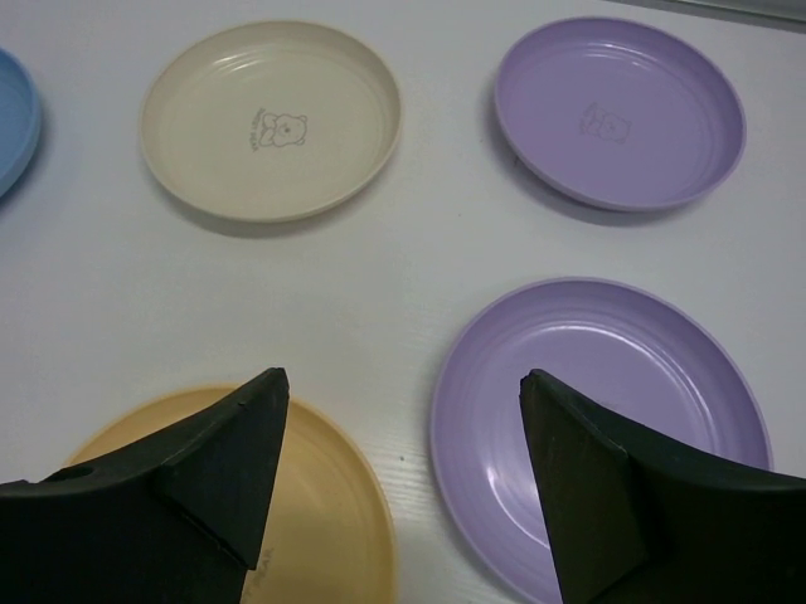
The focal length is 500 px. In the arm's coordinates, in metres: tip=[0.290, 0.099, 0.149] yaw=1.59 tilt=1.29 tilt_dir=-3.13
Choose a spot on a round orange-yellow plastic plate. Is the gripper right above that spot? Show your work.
Round orange-yellow plastic plate: at (329, 541)
Going straight down, the gripper lands at: (403, 458)
Offset right in the image ~ -0.042 m
Offset up in the image ~ -0.045 m
Image right, in the arm's axes = (cos(yaw), sin(yaw)) = (cos(1.59), sin(1.59)) = (-0.019, 1.000)
Image up, in the arm's axes = (-sin(yaw), cos(yaw)) = (-1.000, -0.019)
Move = offset right * image right + offset up * image up = -0.042 * (-0.019, 1.000) + (-0.045) * (-1.000, -0.019) = (0.046, -0.041) m
Target = tip + move = (0.290, 0.099) + (0.046, -0.041) = (0.336, 0.058) m
Length of the move = sqrt(0.046**2 + (-0.041)**2) = 0.062 m
Lined up (within 0.02 m)? 0.062 >= 0.02, so no
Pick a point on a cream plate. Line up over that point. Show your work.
Cream plate: at (272, 120)
Going straight down, the gripper lands at: (403, 458)
Offset right in the image ~ -0.104 m
Offset up in the image ~ 0.262 m
Image right, in the arm's axes = (cos(yaw), sin(yaw)) = (cos(1.59), sin(1.59)) = (-0.019, 1.000)
Image up, in the arm's axes = (-sin(yaw), cos(yaw)) = (-1.000, -0.019)
Move = offset right * image right + offset up * image up = -0.104 * (-0.019, 1.000) + 0.262 * (-1.000, -0.019) = (-0.260, -0.109) m
Target = tip + move = (0.290, 0.099) + (-0.260, -0.109) = (0.030, -0.010) m
Length of the move = sqrt((-0.260)**2 + (-0.109)**2) = 0.282 m
Lined up before moving (within 0.02 m)? 0.282 >= 0.02, so no
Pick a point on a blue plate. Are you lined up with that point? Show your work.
Blue plate: at (20, 110)
Going straight down, the gripper lands at: (403, 458)
Offset right in the image ~ -0.302 m
Offset up in the image ~ 0.266 m
Image right, in the arm's axes = (cos(yaw), sin(yaw)) = (cos(1.59), sin(1.59)) = (-0.019, 1.000)
Image up, in the arm's axes = (-sin(yaw), cos(yaw)) = (-1.000, -0.019)
Move = offset right * image right + offset up * image up = -0.302 * (-0.019, 1.000) + 0.266 * (-1.000, -0.019) = (-0.260, -0.307) m
Target = tip + move = (0.290, 0.099) + (-0.260, -0.307) = (0.030, -0.208) m
Length of the move = sqrt((-0.260)**2 + (-0.307)**2) = 0.402 m
Lined up (within 0.02 m)? 0.402 >= 0.02, so no
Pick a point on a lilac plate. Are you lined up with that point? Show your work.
Lilac plate: at (611, 107)
Going straight down, the gripper lands at: (403, 458)
Offset right in the image ~ 0.175 m
Offset up in the image ~ 0.283 m
Image right, in the arm's axes = (cos(yaw), sin(yaw)) = (cos(1.59), sin(1.59)) = (-0.019, 1.000)
Image up, in the arm's axes = (-sin(yaw), cos(yaw)) = (-1.000, -0.019)
Move = offset right * image right + offset up * image up = 0.175 * (-0.019, 1.000) + 0.283 * (-1.000, -0.019) = (-0.286, 0.170) m
Target = tip + move = (0.290, 0.099) + (-0.286, 0.170) = (0.004, 0.269) m
Length of the move = sqrt((-0.286)**2 + 0.170**2) = 0.333 m
Lined up (within 0.02 m)? 0.333 >= 0.02, so no
